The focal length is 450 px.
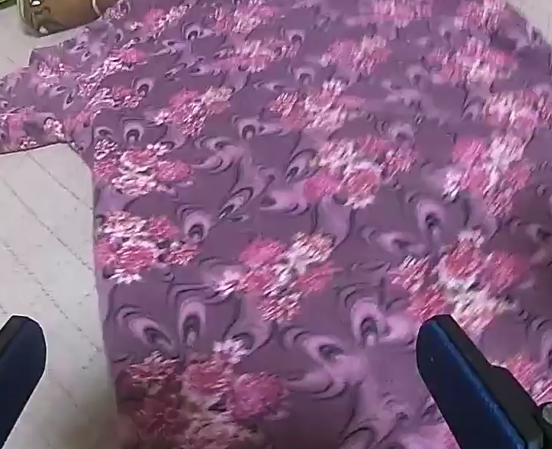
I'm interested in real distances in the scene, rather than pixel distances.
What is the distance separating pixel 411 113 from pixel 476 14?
6.82 inches

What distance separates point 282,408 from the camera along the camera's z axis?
0.21 m

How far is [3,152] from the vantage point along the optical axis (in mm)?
364

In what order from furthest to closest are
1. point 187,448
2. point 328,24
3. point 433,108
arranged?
1. point 328,24
2. point 433,108
3. point 187,448

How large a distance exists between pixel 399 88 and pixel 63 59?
35.5 centimetres

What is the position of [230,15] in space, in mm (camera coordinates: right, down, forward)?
(-45, -215, 426)

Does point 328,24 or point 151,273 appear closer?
point 151,273

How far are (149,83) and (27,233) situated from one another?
171 mm

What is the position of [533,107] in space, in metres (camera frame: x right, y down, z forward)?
(0.199, -0.084, 0.293)

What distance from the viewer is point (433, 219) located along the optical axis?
251mm

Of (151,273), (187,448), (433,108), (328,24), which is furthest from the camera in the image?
(328,24)

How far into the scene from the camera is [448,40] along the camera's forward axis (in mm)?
361

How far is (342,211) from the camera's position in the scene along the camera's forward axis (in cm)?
26.4

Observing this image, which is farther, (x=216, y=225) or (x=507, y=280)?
(x=216, y=225)

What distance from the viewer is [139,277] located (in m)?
0.24

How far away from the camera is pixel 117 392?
20.4 centimetres

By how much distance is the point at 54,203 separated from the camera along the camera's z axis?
1.042ft

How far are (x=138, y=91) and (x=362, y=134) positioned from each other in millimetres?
204

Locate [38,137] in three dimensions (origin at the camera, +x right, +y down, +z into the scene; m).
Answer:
(-0.212, -0.076, 0.356)

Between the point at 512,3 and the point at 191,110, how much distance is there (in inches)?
13.91

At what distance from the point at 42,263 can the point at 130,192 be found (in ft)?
0.28

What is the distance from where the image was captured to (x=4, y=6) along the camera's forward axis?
1.848 feet

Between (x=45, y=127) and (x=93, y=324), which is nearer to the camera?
(x=93, y=324)
